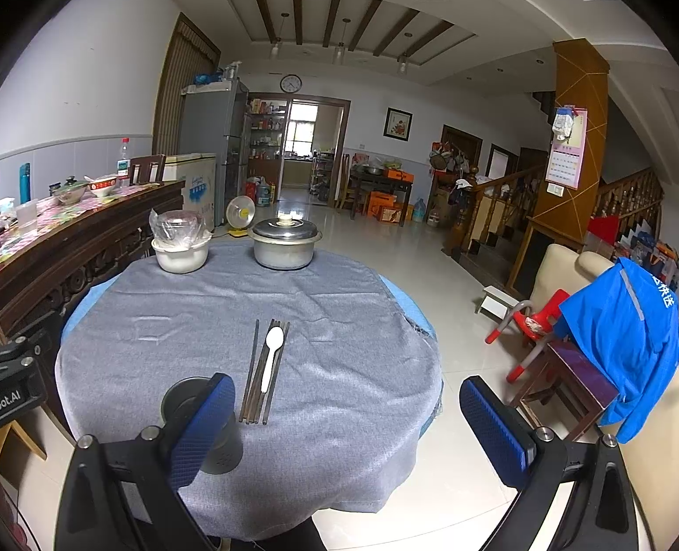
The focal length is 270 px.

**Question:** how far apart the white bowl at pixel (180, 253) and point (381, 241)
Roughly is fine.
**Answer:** approx. 286 centimetres

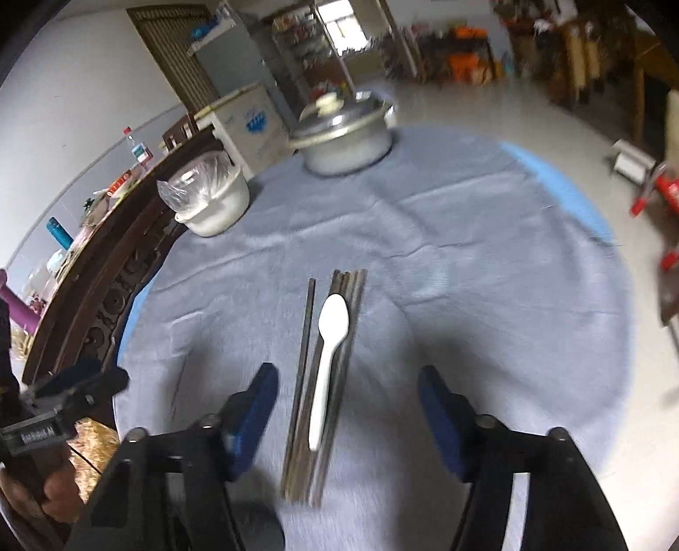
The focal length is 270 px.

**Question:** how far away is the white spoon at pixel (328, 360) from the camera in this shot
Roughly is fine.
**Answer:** approx. 25 centimetres

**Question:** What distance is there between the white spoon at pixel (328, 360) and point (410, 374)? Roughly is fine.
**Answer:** approx. 8 centimetres

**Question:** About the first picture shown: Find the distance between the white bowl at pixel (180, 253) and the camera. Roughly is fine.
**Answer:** approx. 62 centimetres

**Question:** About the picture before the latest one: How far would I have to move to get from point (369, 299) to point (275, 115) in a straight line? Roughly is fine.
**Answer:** approx. 476 centimetres

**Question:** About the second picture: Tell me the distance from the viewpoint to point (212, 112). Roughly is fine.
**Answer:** approx. 135 centimetres

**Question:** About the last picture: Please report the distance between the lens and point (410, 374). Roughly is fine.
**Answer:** approx. 21 centimetres

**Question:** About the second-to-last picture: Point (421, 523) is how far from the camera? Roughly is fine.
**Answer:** approx. 56 centimetres

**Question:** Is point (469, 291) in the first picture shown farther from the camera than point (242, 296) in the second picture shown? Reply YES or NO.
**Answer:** YES

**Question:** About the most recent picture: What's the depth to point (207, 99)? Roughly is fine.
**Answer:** approx. 212 centimetres

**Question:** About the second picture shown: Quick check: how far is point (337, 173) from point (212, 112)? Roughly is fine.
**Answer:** approx. 145 centimetres

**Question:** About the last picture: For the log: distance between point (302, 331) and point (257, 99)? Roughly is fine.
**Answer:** approx. 241 centimetres

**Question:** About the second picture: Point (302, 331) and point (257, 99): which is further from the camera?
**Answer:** point (257, 99)

